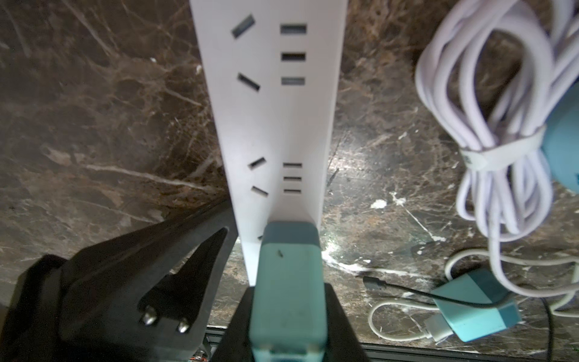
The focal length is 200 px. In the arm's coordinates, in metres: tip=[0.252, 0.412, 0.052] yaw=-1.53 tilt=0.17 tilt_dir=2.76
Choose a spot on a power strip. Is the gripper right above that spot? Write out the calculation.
Power strip: pixel (269, 110)
Spot straight below the gripper: (295, 211)
Gap right in the picture ≈ -0.009 m
Gap up in the picture ≈ 0.074 m
Picture right, in the arm's axes = (cos(yaw), sin(yaw)) = (cos(-1.53), sin(-1.53)) = (0.041, -0.999)
Picture up, in the arm's axes = (-sin(yaw), cos(yaw)) = (0.999, 0.041)
Move = gap right × picture right + gap up × picture up = -0.009 × (0.041, -0.999) + 0.074 × (0.999, 0.041) = (0.074, 0.012) m
New position = tip + move = (0.252, 0.412) + (0.074, 0.012) = (0.326, 0.424) m
Distance to move = √(0.074² + 0.012²) = 0.075 m
Lined up (within 0.02 m)? 0.075 ≥ 0.02, so no
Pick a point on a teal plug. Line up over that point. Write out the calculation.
Teal plug: pixel (287, 266)
Spot straight below the gripper: (295, 211)
Gap right in the picture ≈ -0.001 m
Gap up in the picture ≈ 0.025 m, after correcting for the viewing angle (in raw pixels, the point is below the landing spot)
Picture right, in the arm's axes = (cos(yaw), sin(yaw)) = (cos(-1.53), sin(-1.53)) = (0.041, -0.999)
Picture up, in the arm's axes = (-sin(yaw), cos(yaw)) = (0.999, 0.041)
Move = gap right × picture right + gap up × picture up = -0.001 × (0.041, -0.999) + 0.025 × (0.999, 0.041) = (0.025, 0.002) m
New position = tip + move = (0.252, 0.412) + (0.025, 0.002) = (0.277, 0.414) m
Distance to move = √(0.025² + 0.002²) = 0.025 m
Lined up before the move (within 0.02 m)? 0.025 ≥ 0.02, so no
